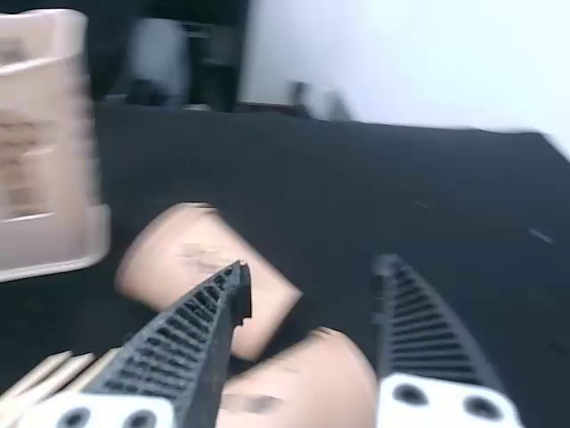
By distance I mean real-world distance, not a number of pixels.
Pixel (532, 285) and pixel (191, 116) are 0.363 m apart.
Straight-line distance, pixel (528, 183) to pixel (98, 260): 0.428 m.
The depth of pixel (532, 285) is 0.335 m.
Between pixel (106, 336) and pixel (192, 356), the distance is 0.195 m.
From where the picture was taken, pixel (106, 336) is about 0.256 m away.
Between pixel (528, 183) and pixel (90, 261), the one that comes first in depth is pixel (90, 261).
